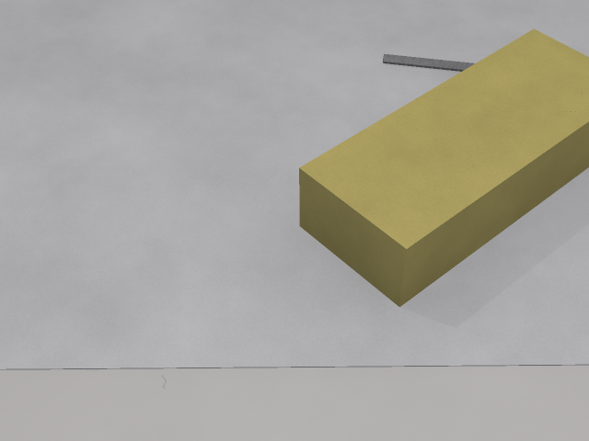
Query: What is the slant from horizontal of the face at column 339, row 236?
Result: 90 degrees.
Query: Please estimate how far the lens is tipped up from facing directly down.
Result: 45 degrees.
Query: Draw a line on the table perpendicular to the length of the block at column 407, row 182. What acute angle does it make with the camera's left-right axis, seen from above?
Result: 50 degrees.
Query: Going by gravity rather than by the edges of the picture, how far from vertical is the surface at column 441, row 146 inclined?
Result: 90 degrees.
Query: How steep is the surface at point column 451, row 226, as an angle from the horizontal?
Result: 90 degrees.
